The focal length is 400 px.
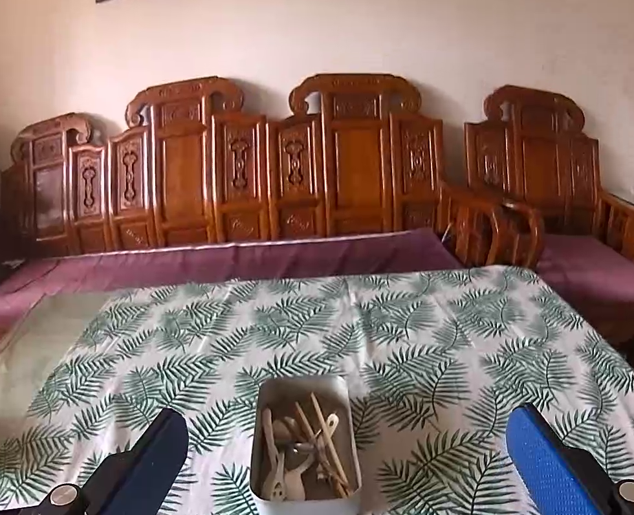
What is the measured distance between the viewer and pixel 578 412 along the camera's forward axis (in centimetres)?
48.5

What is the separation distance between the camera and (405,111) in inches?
59.46

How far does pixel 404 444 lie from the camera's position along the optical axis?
479 mm

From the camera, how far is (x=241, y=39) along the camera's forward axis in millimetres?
1452

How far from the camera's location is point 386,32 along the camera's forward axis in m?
1.442

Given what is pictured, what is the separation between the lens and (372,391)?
0.587 metres

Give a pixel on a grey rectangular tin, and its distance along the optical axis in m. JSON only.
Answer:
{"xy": [305, 443], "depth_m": 0.467}

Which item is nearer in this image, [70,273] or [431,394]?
[431,394]

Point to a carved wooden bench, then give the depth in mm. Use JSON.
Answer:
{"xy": [322, 168], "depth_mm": 1555}

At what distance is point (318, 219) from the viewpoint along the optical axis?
158.4 cm

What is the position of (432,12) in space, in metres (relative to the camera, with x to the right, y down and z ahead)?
(0.456, -1.046, 1.399)

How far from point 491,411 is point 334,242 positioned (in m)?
1.042

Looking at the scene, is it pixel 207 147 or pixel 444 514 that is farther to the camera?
pixel 207 147

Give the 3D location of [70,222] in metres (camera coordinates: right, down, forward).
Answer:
(-1.138, -0.185, 1.580)

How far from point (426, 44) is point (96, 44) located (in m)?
1.444

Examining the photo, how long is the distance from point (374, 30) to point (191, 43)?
754 millimetres

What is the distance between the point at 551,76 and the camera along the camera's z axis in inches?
57.60

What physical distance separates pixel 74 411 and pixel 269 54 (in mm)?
1440

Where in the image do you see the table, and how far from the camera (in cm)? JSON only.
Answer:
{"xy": [478, 310], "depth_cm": 79.3}
